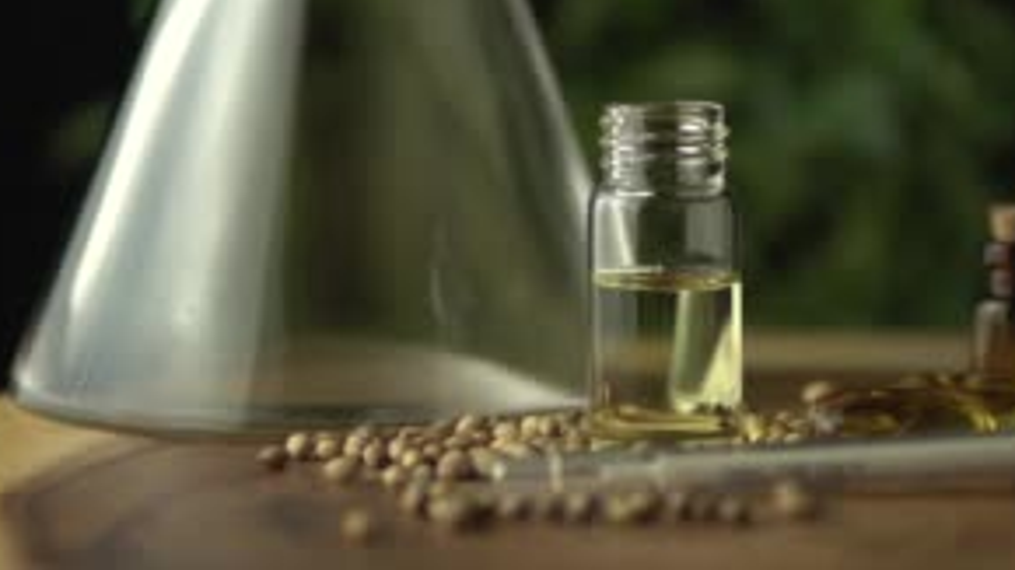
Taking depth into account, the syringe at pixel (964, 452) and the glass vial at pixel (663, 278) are six centimetres apart.
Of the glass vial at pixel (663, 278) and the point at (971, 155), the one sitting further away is the point at (971, 155).
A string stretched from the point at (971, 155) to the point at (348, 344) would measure forty centimetres.
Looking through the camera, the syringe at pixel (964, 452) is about forty-eight centimetres away.
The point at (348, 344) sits fifty-one centimetres from the camera.
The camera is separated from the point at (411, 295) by fifty-two centimetres.
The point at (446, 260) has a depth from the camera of fifty-two centimetres.
